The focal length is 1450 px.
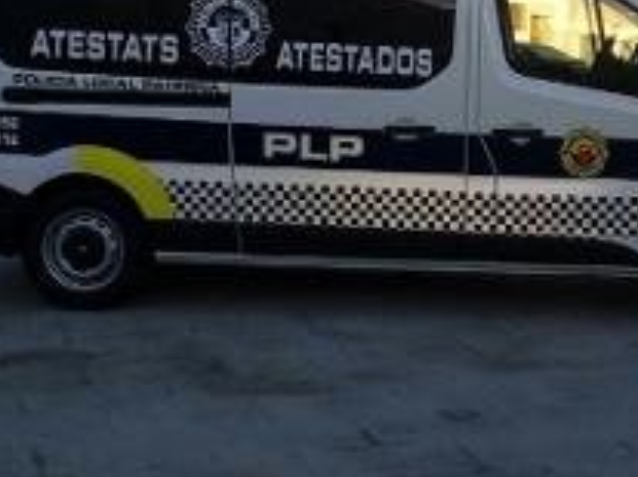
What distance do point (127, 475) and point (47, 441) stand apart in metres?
0.56

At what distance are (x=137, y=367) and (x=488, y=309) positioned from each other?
218 cm

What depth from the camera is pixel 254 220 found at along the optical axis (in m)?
7.70

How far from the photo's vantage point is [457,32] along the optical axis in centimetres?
743

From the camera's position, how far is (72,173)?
7.75 metres

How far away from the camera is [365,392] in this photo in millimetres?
6145

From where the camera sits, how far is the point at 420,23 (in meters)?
7.47

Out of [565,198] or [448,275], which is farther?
[448,275]

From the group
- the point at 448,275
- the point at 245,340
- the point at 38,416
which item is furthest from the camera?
the point at 448,275

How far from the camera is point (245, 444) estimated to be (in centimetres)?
540

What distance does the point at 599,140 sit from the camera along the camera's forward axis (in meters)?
7.34

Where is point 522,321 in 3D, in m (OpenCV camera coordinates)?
(1.07, 0.44, 7.62)

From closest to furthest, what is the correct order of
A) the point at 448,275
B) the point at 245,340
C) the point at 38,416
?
the point at 38,416 < the point at 245,340 < the point at 448,275

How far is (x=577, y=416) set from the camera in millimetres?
5749

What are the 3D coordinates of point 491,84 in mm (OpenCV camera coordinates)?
(887, -792, 7412)

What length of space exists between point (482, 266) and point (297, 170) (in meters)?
1.09

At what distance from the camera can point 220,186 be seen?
7.70 meters

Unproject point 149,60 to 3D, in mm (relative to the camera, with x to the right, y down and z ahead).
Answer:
(-879, -935, 7651)

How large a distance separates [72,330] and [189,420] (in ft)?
6.00

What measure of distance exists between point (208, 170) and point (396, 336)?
1355mm

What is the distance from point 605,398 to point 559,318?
170 centimetres

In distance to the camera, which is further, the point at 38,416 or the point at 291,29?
the point at 291,29
